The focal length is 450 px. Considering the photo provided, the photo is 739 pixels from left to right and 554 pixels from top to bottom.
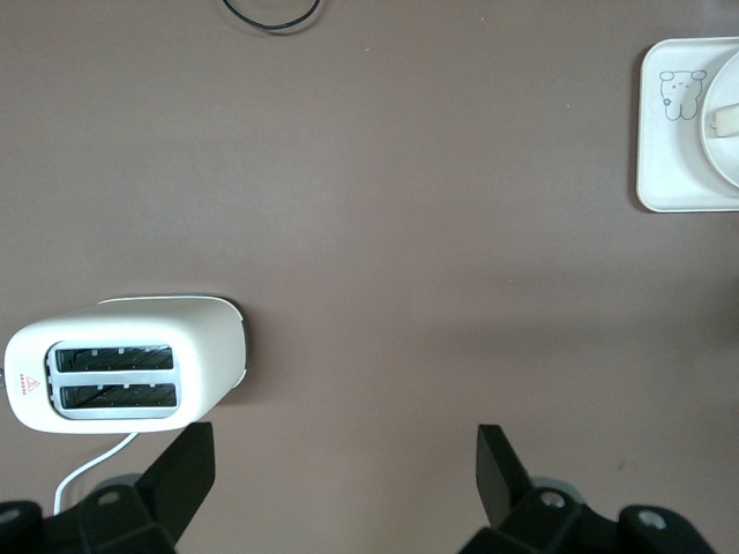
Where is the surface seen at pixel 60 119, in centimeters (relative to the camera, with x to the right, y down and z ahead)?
(-42.2, -22.0, 59.9)

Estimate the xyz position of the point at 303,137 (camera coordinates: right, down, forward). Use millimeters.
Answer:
(-94, -193, 598)

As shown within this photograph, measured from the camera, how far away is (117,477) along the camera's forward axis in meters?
0.650

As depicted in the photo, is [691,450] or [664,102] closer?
[664,102]

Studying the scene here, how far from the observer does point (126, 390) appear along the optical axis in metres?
0.512

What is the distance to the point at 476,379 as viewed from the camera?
62.8 centimetres

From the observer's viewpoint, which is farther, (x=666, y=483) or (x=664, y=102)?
(x=666, y=483)

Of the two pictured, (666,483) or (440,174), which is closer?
(440,174)

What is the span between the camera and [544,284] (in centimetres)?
61.3

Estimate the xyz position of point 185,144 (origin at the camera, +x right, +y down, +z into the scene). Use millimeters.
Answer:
(-253, -185, 601)

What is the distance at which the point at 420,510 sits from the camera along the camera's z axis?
2.129 ft

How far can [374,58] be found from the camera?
0.586 metres

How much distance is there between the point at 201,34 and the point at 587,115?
52.2 centimetres

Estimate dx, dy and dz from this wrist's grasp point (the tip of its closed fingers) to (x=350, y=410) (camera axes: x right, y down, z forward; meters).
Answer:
(-0.022, 0.120, 0.471)

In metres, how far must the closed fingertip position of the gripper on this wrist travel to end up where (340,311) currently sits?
0.459

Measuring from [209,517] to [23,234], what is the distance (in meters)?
0.482

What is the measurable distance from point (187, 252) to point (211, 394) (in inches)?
8.40

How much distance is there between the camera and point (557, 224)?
0.605m

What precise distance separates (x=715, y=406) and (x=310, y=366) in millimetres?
576

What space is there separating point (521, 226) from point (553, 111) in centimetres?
15.7

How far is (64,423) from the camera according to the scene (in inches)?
19.20

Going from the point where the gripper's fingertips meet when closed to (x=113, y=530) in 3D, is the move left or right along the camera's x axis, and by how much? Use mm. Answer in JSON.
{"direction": "left", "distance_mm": 46}

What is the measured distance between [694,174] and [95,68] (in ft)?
2.667

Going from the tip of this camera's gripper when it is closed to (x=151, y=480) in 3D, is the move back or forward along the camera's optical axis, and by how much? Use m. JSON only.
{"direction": "back", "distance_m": 0.047}

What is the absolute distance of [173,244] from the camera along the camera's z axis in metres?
0.615
